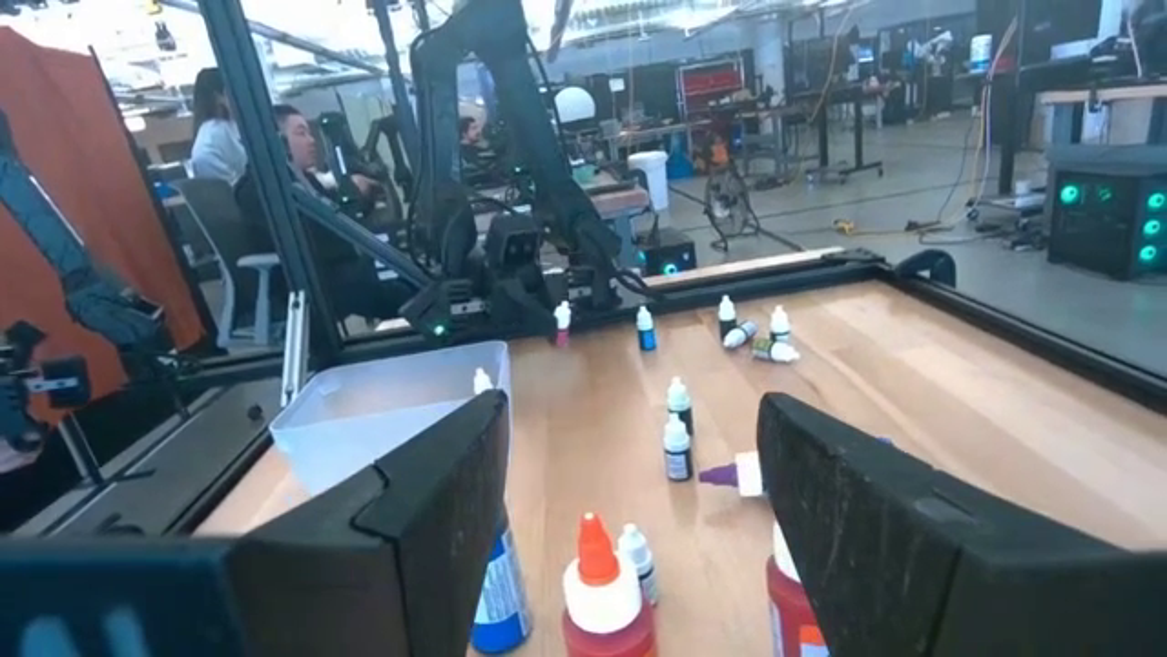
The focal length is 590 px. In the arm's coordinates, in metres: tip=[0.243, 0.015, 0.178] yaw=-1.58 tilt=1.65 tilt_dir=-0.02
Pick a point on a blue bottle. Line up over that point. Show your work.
Blue bottle: pixel (500, 630)
Going straight down, the gripper lands: below the picture
Gap right in the picture: about -0.082 m
Gap up in the picture: about 0.142 m
Picture right, in the arm's axes = (cos(yaw), sin(yaw)) = (cos(-1.58), sin(-1.58)) = (-0.009, -1.000)
Picture up, in the arm's axes = (-sin(yaw), cos(yaw)) = (1.000, -0.009)
Move = gap right * picture right + gap up * picture up = -0.082 * (-0.009, -1.000) + 0.142 * (1.000, -0.009) = (0.143, 0.081) m
Goal = tip + move = (0.243, 0.015) + (0.143, 0.081) = (0.386, 0.096) m
Distance to move = sqrt(0.143^2 + 0.081^2) = 0.164 m
Lined up to begin with (within 0.02 m)? 0.164 >= 0.02, so no
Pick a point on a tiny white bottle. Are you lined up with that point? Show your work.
Tiny white bottle: pixel (679, 446)
Going straight down, the gripper lands: below the picture
Gap right in the picture: about 0.031 m
Gap up in the picture: about 0.271 m
Picture right, in the arm's axes = (cos(yaw), sin(yaw)) = (cos(-1.58), sin(-1.58)) = (-0.009, -1.000)
Picture up, in the arm's axes = (-sin(yaw), cos(yaw)) = (1.000, -0.009)
Move = gap right * picture right + gap up * picture up = 0.031 * (-0.009, -1.000) + 0.271 * (1.000, -0.009) = (0.271, -0.033) m
Goal = tip + move = (0.243, 0.015) + (0.271, -0.033) = (0.514, -0.018) m
Distance to move = sqrt(0.271^2 + (-0.033)^2) = 0.273 m
Lined up (within 0.02 m)? 0.273 >= 0.02, so no
